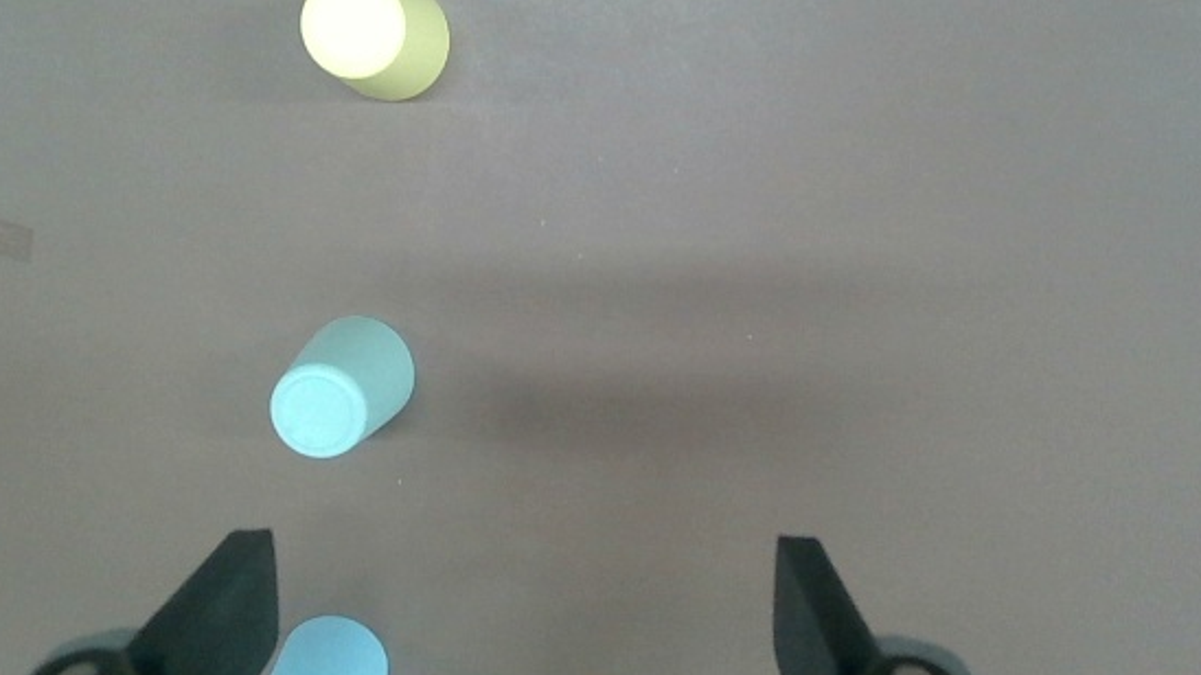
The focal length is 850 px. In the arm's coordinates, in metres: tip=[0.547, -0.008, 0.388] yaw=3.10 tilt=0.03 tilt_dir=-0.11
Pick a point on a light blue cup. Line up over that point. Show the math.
Light blue cup: pixel (349, 384)
Where the gripper would land: (583, 269)
Gap right in the picture ≈ -0.131 m
Gap up in the picture ≈ -0.053 m
Picture right, in the arm's axes = (cos(yaw), sin(yaw)) = (cos(3.10), sin(3.10)) = (-0.999, 0.042)
Picture up, in the arm's axes = (-sin(yaw), cos(yaw)) = (-0.042, -0.999)
Move = gap right * picture right + gap up * picture up = -0.131 * (-0.999, 0.042) + (-0.053) * (-0.042, -0.999) = (0.133, 0.047) m
New position = tip + move = (0.547, -0.008) + (0.133, 0.047) = (0.680, 0.039) m
Length of the move = sqrt(0.133^2 + 0.047^2) = 0.141 m
Lined up already (within 0.02 m)? 0.141 >= 0.02, so no
